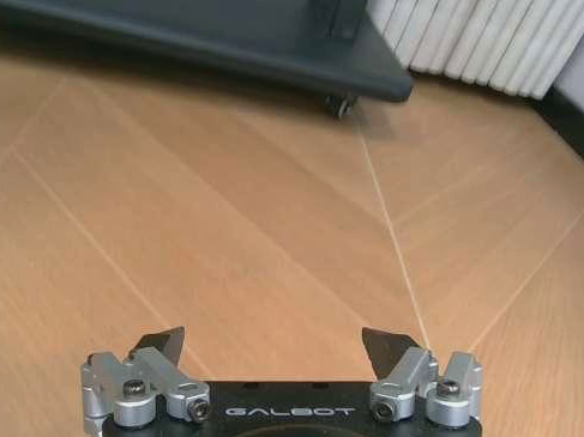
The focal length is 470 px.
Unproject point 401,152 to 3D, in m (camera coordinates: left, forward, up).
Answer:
(-0.152, 0.679, 0.092)

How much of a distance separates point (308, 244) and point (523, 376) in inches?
8.61

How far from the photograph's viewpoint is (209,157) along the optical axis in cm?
52.7

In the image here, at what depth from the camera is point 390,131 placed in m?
0.721

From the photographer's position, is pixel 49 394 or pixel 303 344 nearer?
pixel 49 394

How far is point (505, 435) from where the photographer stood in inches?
14.27

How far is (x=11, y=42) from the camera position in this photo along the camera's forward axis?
600mm

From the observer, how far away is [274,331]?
1.203 feet

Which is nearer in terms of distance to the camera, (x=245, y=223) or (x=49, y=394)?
(x=49, y=394)

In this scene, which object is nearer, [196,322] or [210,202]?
[196,322]

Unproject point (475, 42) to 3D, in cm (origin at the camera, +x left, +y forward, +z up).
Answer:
(-33.3, 89.7, 32.2)

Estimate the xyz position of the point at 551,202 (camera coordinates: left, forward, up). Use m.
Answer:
(-0.367, 0.700, 0.021)

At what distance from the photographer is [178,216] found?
1.429 ft

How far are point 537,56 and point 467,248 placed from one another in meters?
0.562

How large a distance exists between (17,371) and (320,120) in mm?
513

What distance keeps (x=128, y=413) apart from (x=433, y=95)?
2.884 feet

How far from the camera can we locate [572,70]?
0.939m

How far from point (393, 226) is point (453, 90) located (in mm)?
533

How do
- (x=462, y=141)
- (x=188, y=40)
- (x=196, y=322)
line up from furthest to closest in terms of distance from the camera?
(x=462, y=141)
(x=188, y=40)
(x=196, y=322)

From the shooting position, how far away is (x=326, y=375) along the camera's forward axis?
1.143 ft

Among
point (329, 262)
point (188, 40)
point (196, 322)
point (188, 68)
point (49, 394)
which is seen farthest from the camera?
point (188, 68)

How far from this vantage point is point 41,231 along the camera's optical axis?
0.371m

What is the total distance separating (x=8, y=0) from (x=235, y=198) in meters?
0.352
